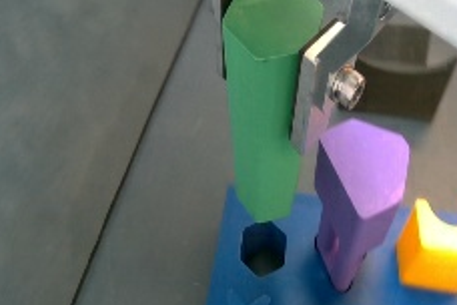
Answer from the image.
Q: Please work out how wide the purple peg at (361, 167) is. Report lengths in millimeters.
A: 51 millimetres.
